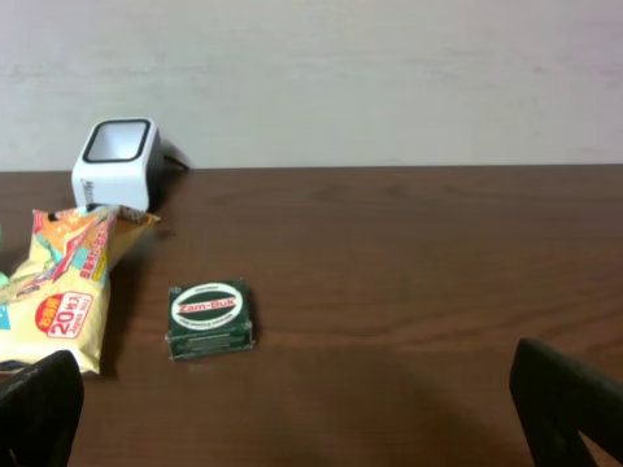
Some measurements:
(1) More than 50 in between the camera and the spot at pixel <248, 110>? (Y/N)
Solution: N
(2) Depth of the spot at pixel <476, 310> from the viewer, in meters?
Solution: 0.352 m
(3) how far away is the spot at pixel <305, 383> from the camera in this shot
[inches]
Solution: 11.5 in
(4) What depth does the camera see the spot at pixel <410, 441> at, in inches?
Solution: 10.0 in
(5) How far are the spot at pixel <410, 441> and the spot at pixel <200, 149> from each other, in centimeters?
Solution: 47.8 cm
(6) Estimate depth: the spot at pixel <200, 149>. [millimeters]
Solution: 600 mm
